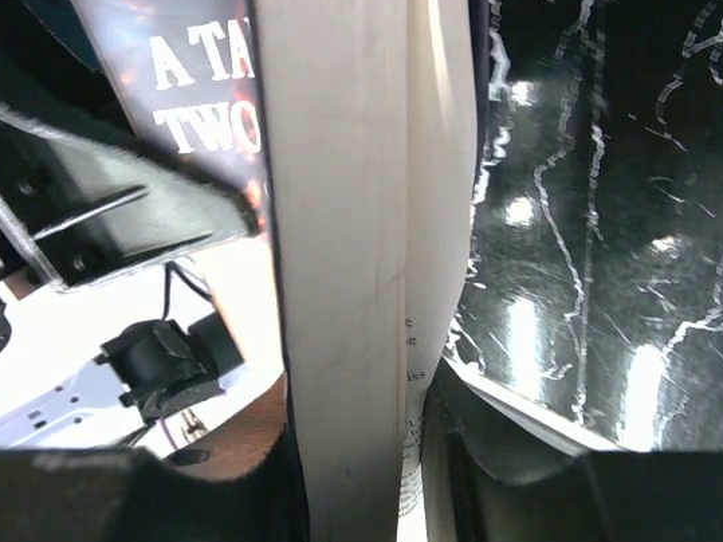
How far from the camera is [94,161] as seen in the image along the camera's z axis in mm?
167

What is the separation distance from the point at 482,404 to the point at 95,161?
14.0cm

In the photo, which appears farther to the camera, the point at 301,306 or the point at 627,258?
the point at 627,258

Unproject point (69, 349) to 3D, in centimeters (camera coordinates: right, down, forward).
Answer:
(-40.9, 11.0, 74.0)

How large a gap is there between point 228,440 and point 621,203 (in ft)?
0.555

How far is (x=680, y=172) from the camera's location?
17.1cm

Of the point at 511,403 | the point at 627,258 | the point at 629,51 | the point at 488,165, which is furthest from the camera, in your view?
the point at 511,403

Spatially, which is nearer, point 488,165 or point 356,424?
point 356,424

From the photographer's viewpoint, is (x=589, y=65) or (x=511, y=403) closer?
(x=589, y=65)

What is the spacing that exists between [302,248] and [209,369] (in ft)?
1.534

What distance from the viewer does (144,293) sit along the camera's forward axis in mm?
789

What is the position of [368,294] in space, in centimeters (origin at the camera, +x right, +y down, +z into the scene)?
(0.1, 0.4, 7.8)

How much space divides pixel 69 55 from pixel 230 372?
38.1 cm

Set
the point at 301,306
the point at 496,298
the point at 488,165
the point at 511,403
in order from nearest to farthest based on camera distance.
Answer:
the point at 301,306 < the point at 488,165 < the point at 496,298 < the point at 511,403

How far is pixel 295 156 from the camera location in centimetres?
6.9

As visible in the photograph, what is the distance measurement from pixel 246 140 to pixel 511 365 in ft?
0.646

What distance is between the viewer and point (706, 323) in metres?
0.186

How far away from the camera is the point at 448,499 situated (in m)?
0.069

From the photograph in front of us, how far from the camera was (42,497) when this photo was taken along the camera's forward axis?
0.107 feet

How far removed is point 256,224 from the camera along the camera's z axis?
0.512ft

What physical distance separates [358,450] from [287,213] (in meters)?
0.039

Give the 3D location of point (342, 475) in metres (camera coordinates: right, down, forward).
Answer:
(-0.003, 0.033, 0.083)

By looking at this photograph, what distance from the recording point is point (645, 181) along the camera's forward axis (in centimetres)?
18.1
